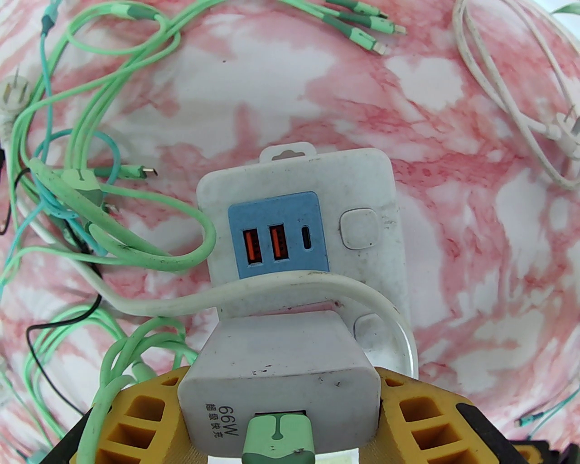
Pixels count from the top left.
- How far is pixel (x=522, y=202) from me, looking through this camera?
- around 14.4 cm
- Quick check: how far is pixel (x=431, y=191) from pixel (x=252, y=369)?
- around 12.5 cm
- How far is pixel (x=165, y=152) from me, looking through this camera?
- around 14.2 cm
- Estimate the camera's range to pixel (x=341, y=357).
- around 7.0 cm
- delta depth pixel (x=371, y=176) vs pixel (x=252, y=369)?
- around 4.5 cm
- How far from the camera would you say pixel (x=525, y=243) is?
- around 14.5 cm
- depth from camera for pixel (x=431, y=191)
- around 14.3 cm
